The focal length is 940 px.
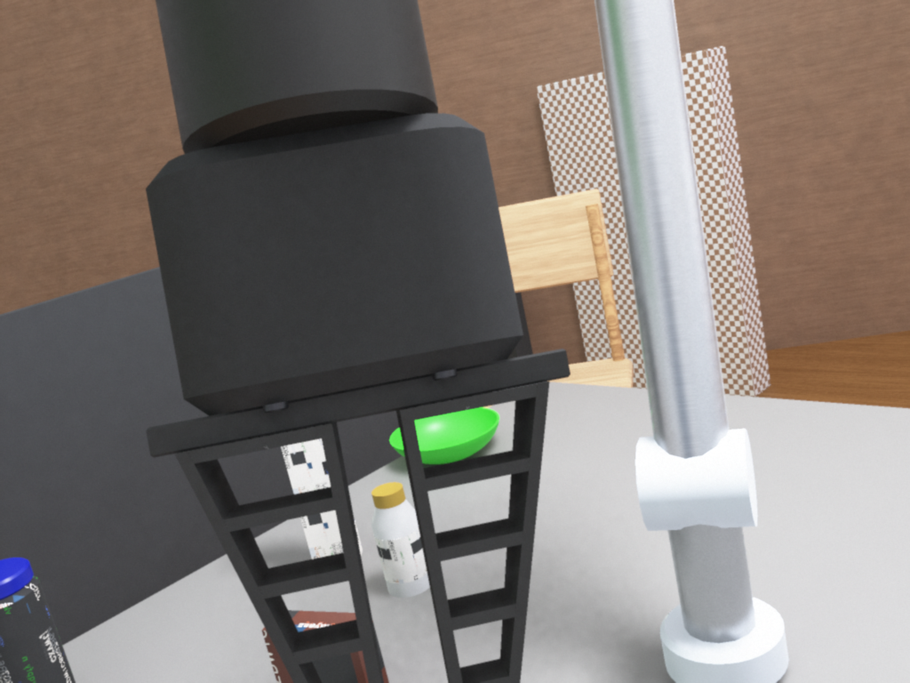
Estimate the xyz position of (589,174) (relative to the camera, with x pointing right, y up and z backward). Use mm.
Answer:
(453, 561, -3150)

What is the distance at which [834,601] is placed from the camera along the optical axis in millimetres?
732

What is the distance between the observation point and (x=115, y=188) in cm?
373.9

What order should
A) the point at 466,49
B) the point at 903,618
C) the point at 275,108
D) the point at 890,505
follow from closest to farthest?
the point at 275,108, the point at 903,618, the point at 890,505, the point at 466,49

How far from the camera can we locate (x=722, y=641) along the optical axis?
25.74 inches

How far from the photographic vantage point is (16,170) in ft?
12.472

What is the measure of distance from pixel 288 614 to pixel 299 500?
0.028 meters

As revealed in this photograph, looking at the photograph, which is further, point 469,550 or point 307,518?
point 307,518

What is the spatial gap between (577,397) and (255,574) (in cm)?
115.4

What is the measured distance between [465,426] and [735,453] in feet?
2.197

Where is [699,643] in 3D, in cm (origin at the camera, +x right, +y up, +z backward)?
(17.2, -21.3, -65.9)

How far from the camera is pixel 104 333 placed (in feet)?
4.062

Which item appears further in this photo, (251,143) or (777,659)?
(777,659)

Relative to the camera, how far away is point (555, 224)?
81.92 inches

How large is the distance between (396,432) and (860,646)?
0.680m

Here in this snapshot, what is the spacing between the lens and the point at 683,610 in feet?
2.201

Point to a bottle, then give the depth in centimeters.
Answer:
(398, 542), 86.6 centimeters

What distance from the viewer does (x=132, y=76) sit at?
3591mm
